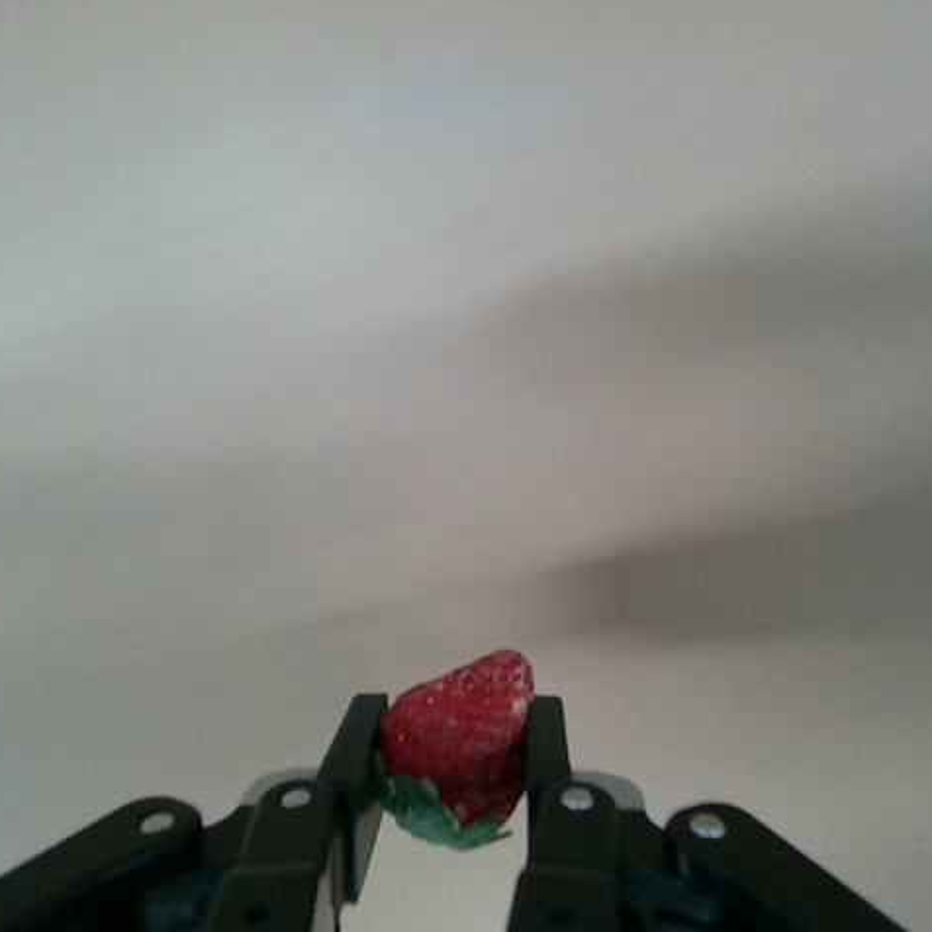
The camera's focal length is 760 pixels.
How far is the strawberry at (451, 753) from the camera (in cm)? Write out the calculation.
Actual size: about 3.1 cm
Endpoints: (442, 843), (461, 668)
Size in the image = sqrt((461 - 442)^2 + (843 - 668)^2) = 176 px
Depth = focal length * actual size / size in the image = 760 * 3.1 / 176 = 13.4 cm
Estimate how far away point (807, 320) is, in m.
0.20
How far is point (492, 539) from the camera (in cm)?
22.7
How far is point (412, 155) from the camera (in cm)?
19.8
